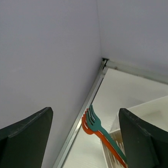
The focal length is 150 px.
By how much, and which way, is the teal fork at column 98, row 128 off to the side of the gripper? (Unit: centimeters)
right: 1.6 cm
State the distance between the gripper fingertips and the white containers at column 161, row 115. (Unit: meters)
0.287 m
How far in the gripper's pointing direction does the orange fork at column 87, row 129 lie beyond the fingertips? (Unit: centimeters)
1.5 cm
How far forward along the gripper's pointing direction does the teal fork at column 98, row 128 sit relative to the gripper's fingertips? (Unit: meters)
0.022 m
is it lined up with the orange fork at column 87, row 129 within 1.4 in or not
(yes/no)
no
